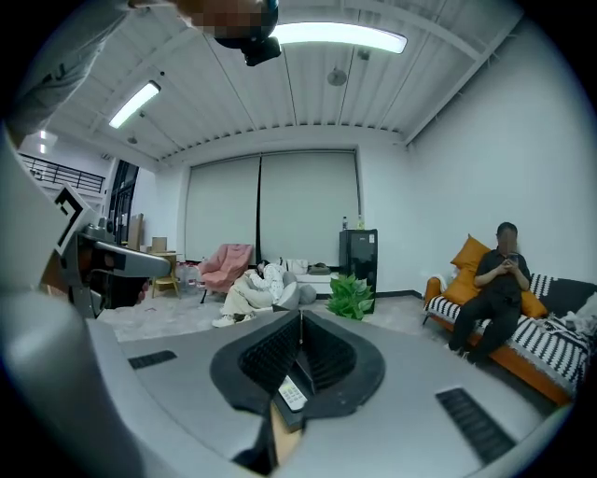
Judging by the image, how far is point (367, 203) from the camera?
2.05m

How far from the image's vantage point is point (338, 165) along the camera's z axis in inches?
90.31

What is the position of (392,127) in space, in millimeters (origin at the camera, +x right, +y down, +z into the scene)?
(1639, -2032, 1850)

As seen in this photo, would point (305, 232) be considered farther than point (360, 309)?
Yes

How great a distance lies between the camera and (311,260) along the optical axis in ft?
7.52

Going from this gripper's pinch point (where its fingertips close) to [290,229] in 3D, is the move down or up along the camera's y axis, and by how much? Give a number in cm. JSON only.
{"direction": "up", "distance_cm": 25.2}

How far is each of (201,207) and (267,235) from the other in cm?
157.4

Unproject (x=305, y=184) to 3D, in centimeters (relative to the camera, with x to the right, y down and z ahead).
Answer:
(8.6, -97.7, 233.2)

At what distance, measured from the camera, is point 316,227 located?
2298 mm

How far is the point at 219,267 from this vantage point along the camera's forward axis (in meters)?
2.05

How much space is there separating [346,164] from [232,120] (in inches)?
83.68

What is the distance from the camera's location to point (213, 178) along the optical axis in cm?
248.2

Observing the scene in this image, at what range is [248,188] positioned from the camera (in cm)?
240.9

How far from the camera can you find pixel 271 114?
179.0 cm

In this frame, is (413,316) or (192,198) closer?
(413,316)

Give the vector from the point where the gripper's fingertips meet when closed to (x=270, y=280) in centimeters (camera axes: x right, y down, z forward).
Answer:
(-35.8, 42.1, 153.6)

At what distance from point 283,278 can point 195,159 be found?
117.05 inches

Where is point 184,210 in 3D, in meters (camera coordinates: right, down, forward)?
(-2.491, -0.657, 2.493)

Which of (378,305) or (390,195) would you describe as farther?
(390,195)

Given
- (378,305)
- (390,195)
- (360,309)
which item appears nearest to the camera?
(360,309)

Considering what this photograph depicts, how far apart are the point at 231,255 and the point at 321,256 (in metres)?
1.48

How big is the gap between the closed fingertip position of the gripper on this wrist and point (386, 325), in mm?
1751

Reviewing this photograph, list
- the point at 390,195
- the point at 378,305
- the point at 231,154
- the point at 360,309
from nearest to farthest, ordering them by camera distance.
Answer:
the point at 360,309 → the point at 378,305 → the point at 390,195 → the point at 231,154

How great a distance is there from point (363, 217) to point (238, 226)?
2131 mm

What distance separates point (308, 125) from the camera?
207.5 centimetres

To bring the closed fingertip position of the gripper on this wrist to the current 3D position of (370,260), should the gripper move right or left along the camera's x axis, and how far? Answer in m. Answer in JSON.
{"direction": "right", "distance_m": 0.844}

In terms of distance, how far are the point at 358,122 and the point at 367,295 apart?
2734mm
